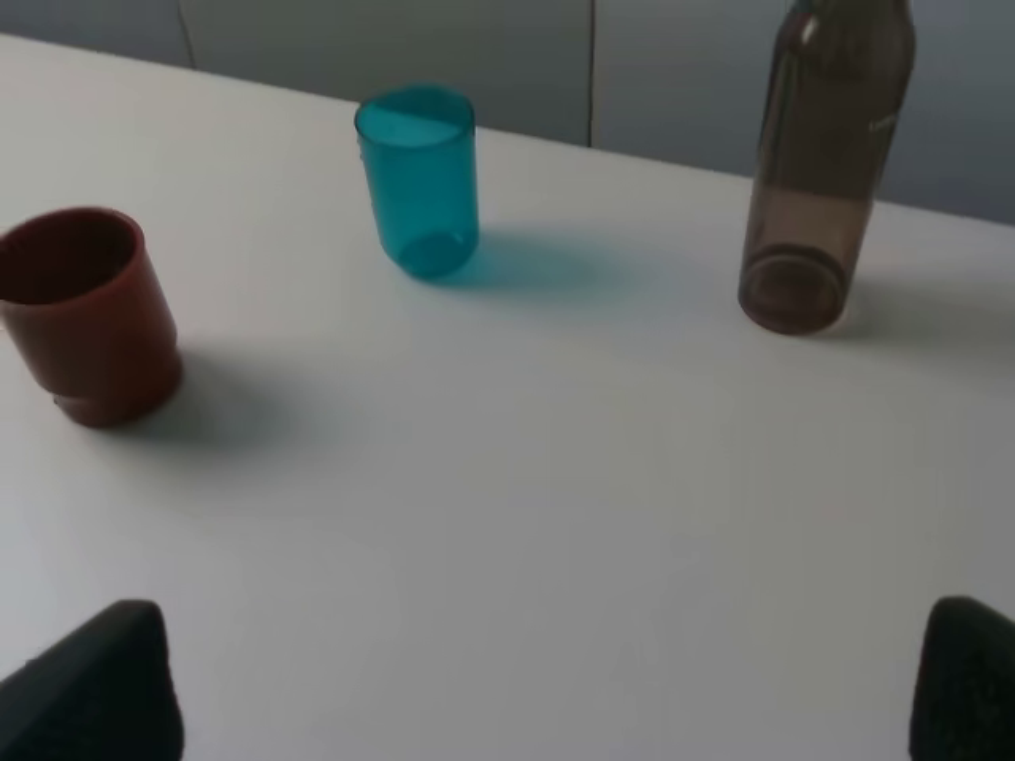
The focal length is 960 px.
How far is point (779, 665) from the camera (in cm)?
34.9
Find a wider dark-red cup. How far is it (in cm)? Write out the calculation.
Location: (84, 314)
Edge pixels: (50, 213), (123, 423)
Span in pixels = √((123 - 50)² + (423 - 213)²) = 222 px
Actual span ≈ 9.8 cm
Depth = focal length × actual span / span in pixels = 960 × 9.8 / 222 = 42.4 cm
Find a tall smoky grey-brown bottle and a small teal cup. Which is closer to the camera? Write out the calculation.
Tall smoky grey-brown bottle: at (820, 173), depth ≈ 42.2 cm
Small teal cup: at (421, 181), depth ≈ 47.9 cm
Compare the depths: 42.2 < 47.9
Closer: tall smoky grey-brown bottle
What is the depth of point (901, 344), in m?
0.469
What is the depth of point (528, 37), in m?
0.721
